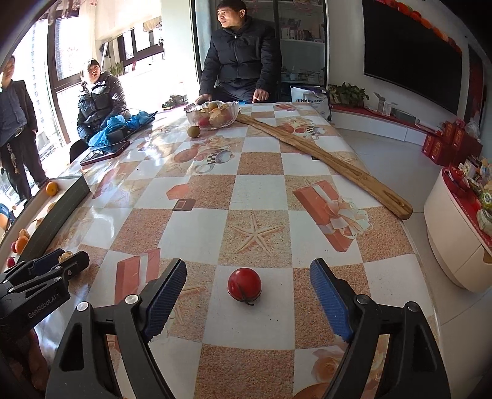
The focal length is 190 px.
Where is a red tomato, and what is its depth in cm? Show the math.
Pixel: (244, 284)
Opposite edges: (227, 279), (261, 290)
Apparent size = √((261 - 227)² + (290 - 279)²) = 36 px
Physical size ≈ 2.4 cm
Depth = focal length · physical size / apparent size = 190 · 2.4 / 36 = 12.7 cm
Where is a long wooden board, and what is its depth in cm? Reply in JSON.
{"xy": [326, 160], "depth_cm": 24.5}
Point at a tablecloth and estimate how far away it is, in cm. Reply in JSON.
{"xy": [258, 196], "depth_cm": 21.0}
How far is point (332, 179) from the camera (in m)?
0.224
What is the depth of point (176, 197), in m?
0.220
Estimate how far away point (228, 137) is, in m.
0.344
